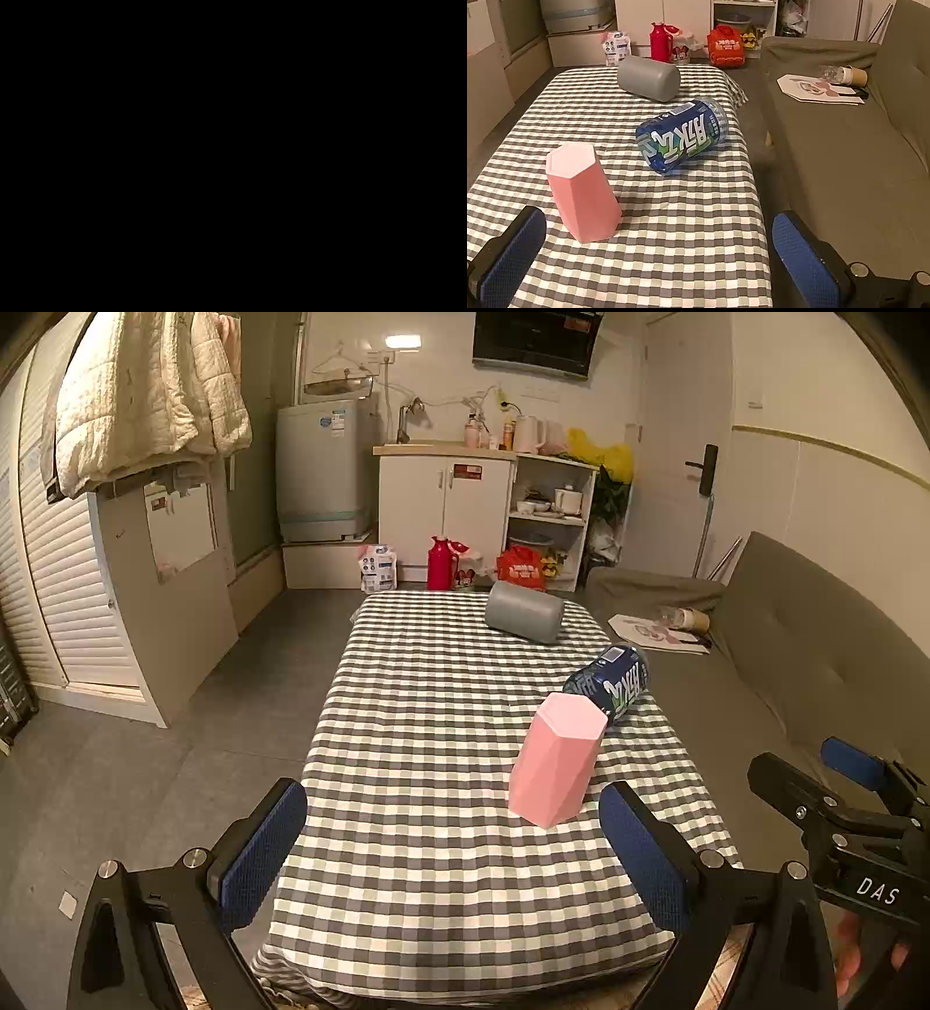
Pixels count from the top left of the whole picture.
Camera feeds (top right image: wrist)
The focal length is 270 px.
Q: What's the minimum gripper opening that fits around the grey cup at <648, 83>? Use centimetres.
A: The width across the grey cup at <648, 83> works out to 7.0 cm.
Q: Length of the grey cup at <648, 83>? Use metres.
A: In real life, the grey cup at <648, 83> is about 0.119 m long.
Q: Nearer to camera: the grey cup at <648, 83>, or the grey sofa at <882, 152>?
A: Comparing how far the grey cup at <648, 83> and the grey sofa at <882, 152> are from the camera, the nearer is the grey cup.
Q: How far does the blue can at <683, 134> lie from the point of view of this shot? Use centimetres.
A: The blue can at <683, 134> appears at a camera distance of 32.8 cm.
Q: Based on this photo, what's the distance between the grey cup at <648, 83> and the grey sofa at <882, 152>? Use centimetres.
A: distance from the grey cup at <648, 83> to the grey sofa at <882, 152> is roughly 73.4 cm
